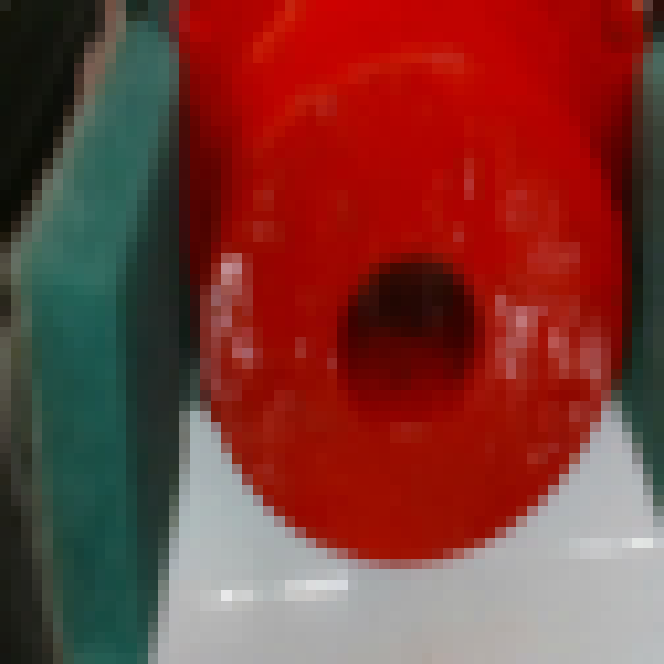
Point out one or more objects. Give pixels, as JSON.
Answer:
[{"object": "red gear", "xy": [405, 247]}]

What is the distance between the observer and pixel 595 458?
1.159 ft

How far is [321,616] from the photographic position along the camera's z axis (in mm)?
379

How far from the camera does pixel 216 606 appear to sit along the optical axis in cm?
37.7

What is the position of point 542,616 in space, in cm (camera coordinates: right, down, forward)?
(10.8, 14.5, 38.2)

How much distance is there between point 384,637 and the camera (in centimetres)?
38.3

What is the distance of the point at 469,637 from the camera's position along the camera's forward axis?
1.261ft

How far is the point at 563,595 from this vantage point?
37.8cm

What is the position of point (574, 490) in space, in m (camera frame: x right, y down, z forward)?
(0.114, 0.075, 0.359)

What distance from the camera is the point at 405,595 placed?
0.375 metres

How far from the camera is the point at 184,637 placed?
0.383m

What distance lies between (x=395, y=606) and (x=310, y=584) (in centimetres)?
4.3
